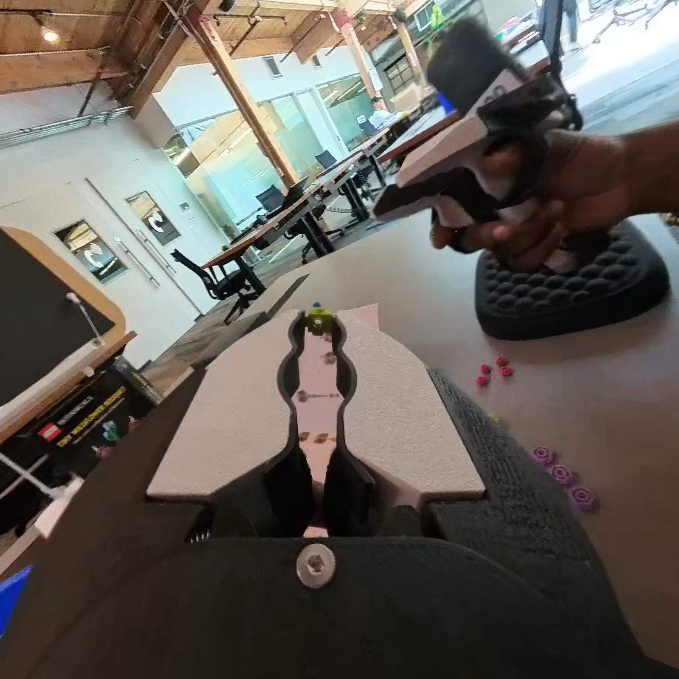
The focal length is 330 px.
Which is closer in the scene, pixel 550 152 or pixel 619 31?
pixel 550 152

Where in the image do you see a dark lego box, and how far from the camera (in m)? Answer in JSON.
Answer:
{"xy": [84, 418], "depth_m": 0.368}

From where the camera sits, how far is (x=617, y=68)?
3.550 m

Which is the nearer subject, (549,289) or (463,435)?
(463,435)

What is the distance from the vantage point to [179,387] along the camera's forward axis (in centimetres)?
8.6

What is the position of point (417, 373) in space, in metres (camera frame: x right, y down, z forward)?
(0.022, 0.010, 0.094)

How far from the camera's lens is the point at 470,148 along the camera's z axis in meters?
0.182

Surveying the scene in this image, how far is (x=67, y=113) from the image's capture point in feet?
13.136

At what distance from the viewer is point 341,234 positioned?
450.1 cm

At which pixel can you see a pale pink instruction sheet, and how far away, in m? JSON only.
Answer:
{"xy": [320, 388], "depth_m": 0.305}

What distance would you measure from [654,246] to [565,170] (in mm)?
126

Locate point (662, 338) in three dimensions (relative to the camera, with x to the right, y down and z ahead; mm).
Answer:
(195, -1, 213)

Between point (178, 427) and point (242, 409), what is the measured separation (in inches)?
0.59

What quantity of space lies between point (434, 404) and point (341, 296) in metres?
0.493

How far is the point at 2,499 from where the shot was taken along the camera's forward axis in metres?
1.463

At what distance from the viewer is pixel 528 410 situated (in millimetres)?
218

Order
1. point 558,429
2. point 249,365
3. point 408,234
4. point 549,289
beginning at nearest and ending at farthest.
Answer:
1. point 249,365
2. point 558,429
3. point 549,289
4. point 408,234

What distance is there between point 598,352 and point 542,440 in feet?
0.256

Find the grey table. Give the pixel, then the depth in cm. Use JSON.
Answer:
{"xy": [590, 422], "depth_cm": 19.3}

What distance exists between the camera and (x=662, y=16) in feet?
13.182
